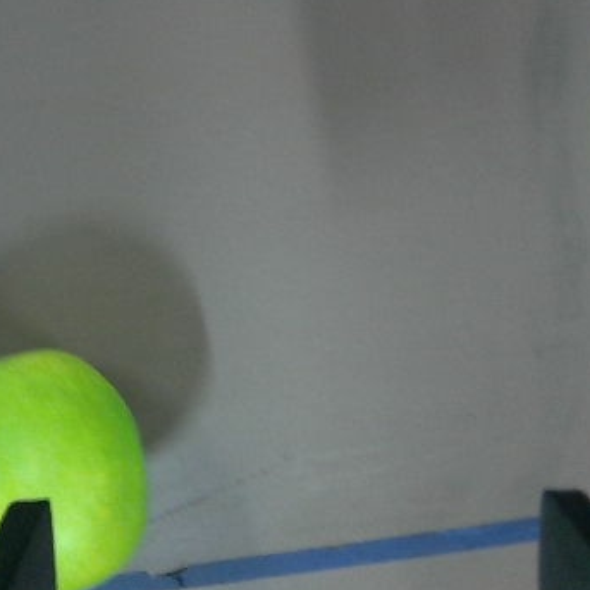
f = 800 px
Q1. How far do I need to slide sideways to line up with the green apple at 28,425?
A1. 7.1 centimetres to the left.

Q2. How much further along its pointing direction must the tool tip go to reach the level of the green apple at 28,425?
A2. The green apple at 28,425: 6.8 centimetres.

